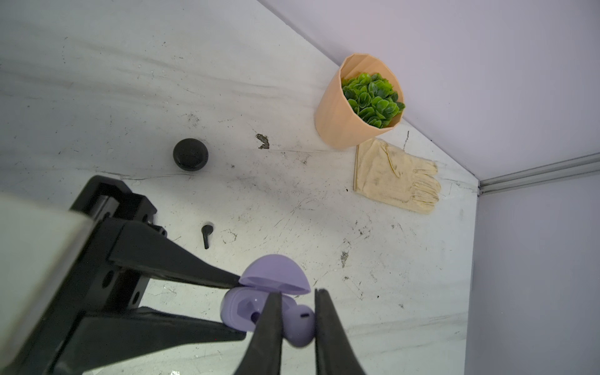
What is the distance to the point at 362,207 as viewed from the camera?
441mm

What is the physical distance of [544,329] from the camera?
1.374 ft

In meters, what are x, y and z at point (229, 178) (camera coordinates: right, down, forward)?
(-0.113, -0.004, 0.354)

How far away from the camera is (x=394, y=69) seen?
1.609ft

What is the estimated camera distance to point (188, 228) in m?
0.315

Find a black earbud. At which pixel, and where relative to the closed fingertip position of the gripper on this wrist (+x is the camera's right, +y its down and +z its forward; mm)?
(206, 233), offset (-132, 22, 218)

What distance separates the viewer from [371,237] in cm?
43.2

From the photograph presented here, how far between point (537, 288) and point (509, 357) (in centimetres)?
14.8

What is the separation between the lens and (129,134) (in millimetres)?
315

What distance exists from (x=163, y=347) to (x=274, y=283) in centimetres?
5.9

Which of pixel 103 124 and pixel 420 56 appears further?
pixel 420 56

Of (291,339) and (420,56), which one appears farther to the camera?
(420,56)

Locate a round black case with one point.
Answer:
(190,154)

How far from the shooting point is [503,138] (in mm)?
518

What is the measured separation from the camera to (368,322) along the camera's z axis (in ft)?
1.267

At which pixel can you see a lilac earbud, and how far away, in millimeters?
(300, 324), 83 millimeters

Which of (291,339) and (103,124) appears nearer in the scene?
(291,339)

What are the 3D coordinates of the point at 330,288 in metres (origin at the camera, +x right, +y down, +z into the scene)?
(0.060, 0.178, 0.374)

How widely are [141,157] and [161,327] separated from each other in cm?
28.6

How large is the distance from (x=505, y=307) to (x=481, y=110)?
427mm
